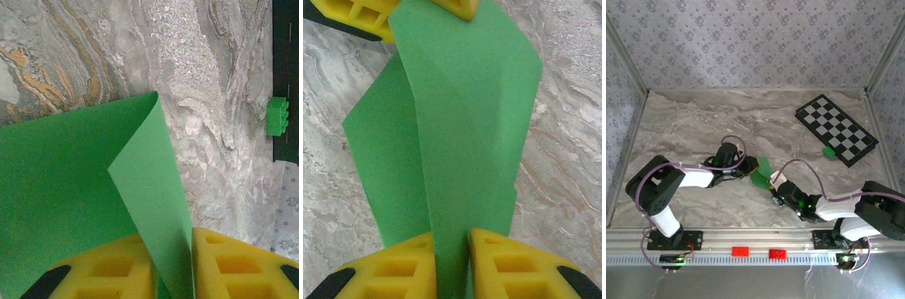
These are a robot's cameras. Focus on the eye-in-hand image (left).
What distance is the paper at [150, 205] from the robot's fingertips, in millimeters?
34

